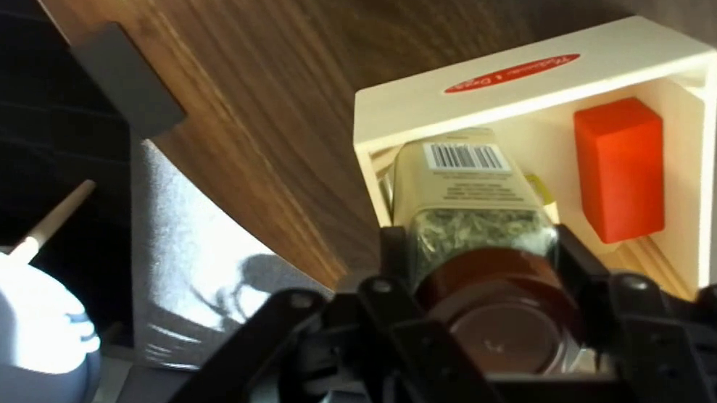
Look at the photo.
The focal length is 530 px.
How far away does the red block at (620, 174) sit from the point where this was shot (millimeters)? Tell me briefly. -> 224 millimetres, roughly.
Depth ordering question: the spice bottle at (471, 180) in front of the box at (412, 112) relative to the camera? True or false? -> true
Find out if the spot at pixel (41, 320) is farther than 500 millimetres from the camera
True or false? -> true
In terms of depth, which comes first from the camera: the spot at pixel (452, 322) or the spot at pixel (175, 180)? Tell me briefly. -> The spot at pixel (452, 322) is closer to the camera.
